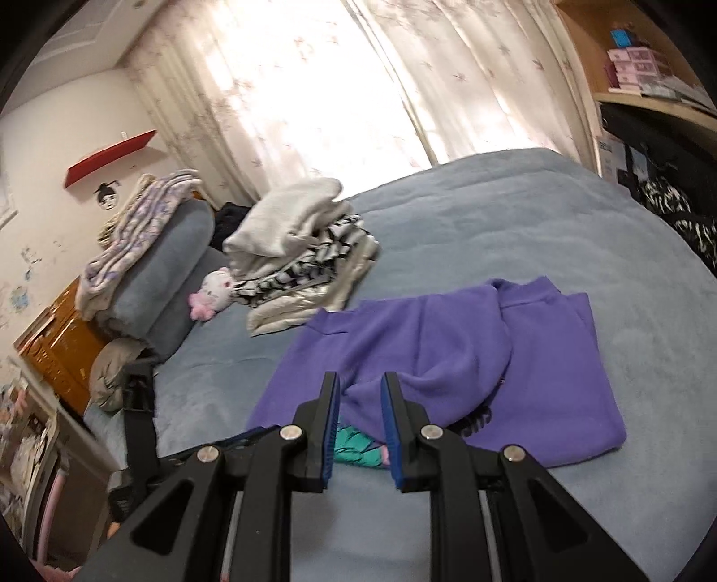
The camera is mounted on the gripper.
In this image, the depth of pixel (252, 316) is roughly 25 inches.
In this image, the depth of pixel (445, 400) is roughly 10 inches.
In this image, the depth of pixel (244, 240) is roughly 22 inches.
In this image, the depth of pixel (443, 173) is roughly 40 inches.
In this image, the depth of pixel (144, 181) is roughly 30 inches.
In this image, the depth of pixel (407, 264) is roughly 24 inches.
